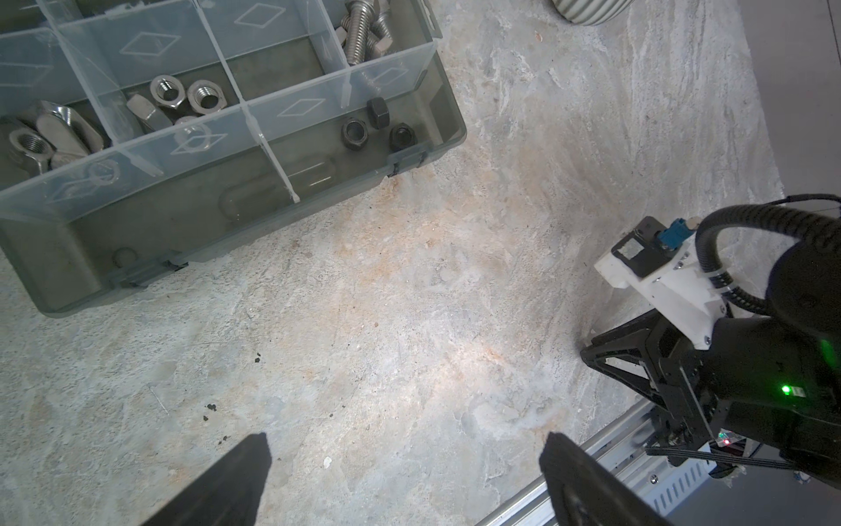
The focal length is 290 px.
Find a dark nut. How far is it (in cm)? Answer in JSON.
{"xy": [355, 130], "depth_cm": 25.7}
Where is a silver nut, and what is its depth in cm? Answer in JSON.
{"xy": [206, 95], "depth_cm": 22.6}
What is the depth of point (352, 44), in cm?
22.6
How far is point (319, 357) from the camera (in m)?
0.251
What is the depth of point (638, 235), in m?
0.234
